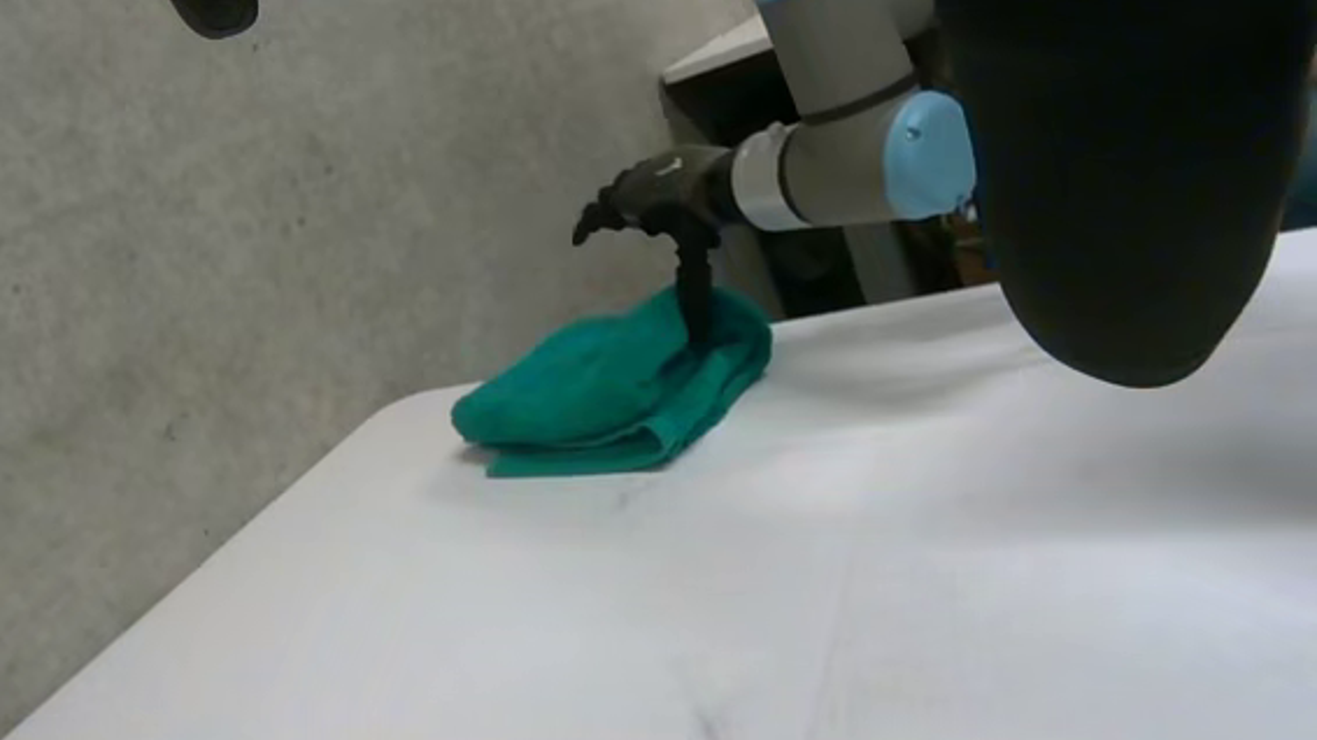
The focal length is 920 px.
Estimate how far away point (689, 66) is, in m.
1.736
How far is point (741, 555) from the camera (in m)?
0.473
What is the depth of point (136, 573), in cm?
69.7
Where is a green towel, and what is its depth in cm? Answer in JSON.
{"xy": [610, 394], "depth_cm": 58.5}
